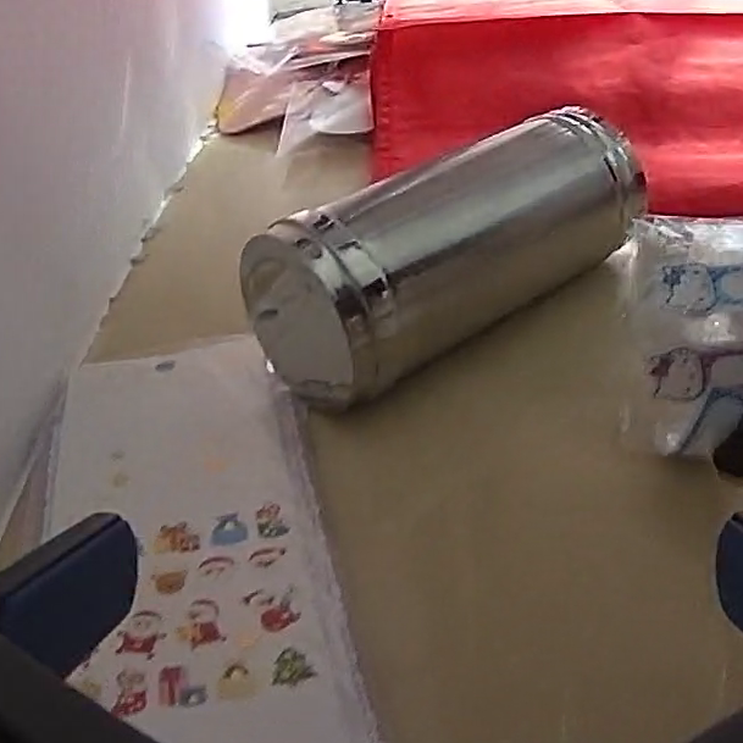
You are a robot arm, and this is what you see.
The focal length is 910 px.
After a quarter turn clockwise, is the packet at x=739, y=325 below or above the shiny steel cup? below
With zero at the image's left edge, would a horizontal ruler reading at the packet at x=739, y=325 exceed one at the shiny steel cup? yes
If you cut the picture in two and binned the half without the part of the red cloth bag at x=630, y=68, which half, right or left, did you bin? left
